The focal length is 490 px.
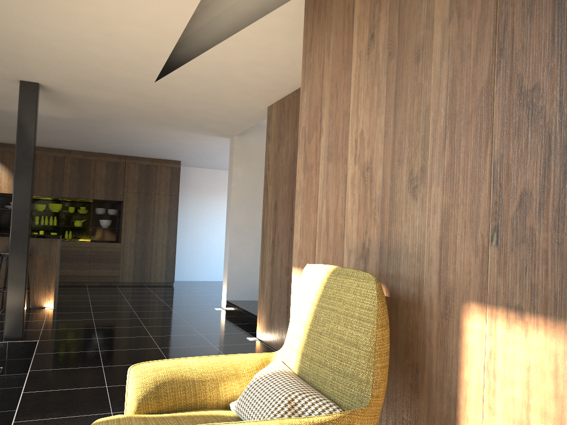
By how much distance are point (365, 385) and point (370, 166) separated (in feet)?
3.17

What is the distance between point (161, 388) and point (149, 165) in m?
8.99

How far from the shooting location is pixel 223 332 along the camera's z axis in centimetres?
587

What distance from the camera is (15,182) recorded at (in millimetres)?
5107

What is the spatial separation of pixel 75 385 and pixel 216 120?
3937mm

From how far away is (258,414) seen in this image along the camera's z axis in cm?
172

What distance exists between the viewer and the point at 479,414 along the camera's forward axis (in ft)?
5.01

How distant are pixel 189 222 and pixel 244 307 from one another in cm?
511

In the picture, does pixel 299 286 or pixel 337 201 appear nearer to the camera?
pixel 299 286

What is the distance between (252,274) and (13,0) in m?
5.14

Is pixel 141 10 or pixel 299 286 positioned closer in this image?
pixel 299 286

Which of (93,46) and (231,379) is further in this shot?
(93,46)

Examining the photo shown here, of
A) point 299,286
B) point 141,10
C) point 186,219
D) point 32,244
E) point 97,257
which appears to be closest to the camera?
point 299,286

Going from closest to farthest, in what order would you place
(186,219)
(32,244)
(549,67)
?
(549,67)
(32,244)
(186,219)

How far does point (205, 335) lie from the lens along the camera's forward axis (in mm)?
5704

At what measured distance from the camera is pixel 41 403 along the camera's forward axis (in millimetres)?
3301

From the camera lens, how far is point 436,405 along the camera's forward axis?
170cm

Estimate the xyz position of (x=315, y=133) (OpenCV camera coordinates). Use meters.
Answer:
(0.18, -0.47, 2.70)

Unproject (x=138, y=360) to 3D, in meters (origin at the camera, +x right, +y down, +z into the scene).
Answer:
(-1.32, 1.29, 4.48)

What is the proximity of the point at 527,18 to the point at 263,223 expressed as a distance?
4365 millimetres

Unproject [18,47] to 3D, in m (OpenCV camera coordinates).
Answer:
(-2.26, -1.46, 4.18)

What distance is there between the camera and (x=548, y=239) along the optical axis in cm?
134

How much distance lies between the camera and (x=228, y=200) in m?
7.75
